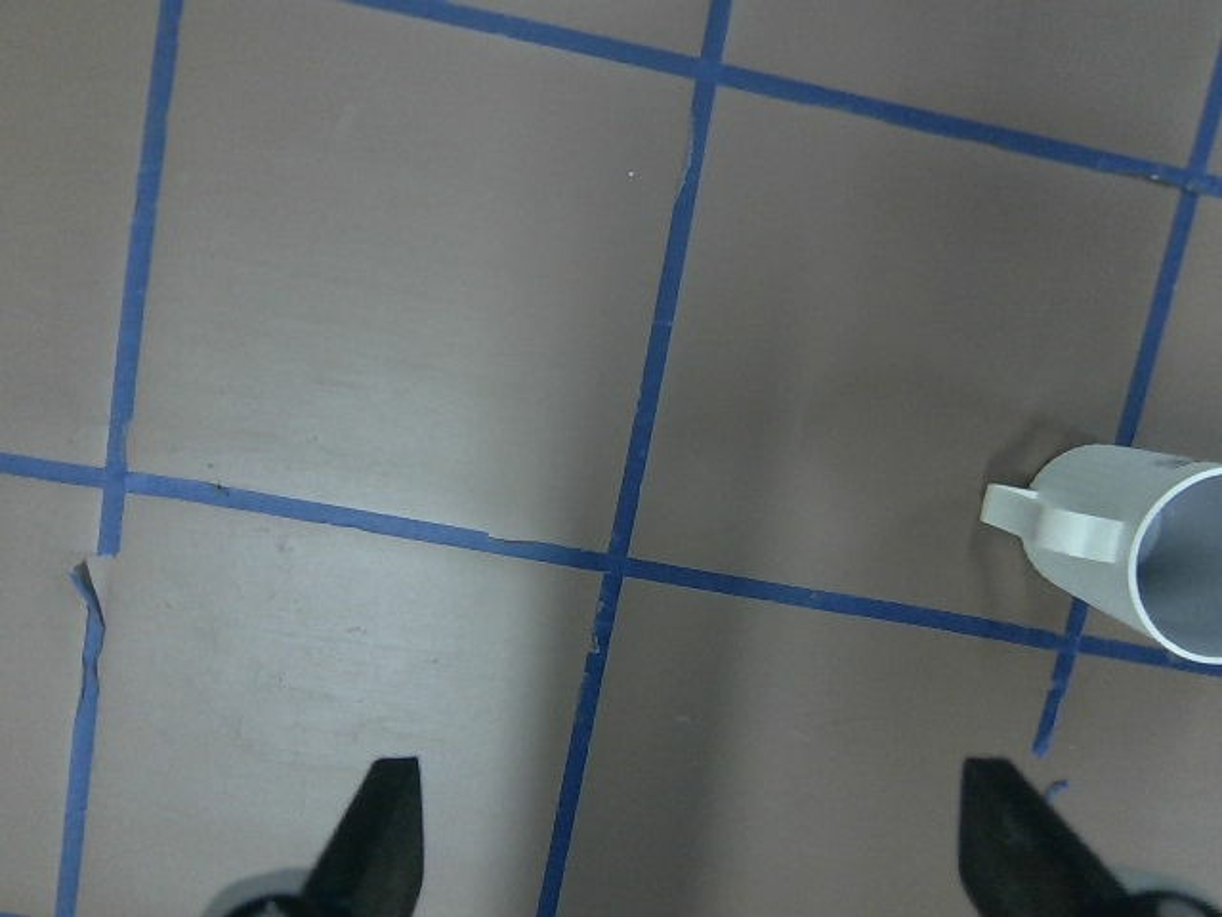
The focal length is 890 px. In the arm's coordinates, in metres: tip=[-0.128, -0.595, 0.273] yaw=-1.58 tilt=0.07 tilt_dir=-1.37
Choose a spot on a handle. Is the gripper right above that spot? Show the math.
Handle: pixel (1058, 530)
Going straight down, the gripper lands at: (604, 524)
Offset right in the picture ≈ 0.187 m
Offset up in the picture ≈ 0.004 m
Picture right, in the arm's axes = (cos(yaw), sin(yaw)) = (cos(-1.58), sin(-1.58)) = (-0.009, -1.000)
Picture up, in the arm's axes = (-sin(yaw), cos(yaw)) = (1.000, -0.009)
Move = offset right × picture right + offset up × picture up = 0.187 × (-0.009, -1.000) + 0.004 × (1.000, -0.009) = (0.002, -0.187) m
New position = tip + move = (-0.128, -0.595) + (0.002, -0.187) = (-0.126, -0.782) m
Distance to move = √(0.002² + (-0.187)²) = 0.187 m
Lined up (within 0.02 m)? 0.187 ≥ 0.02, so no
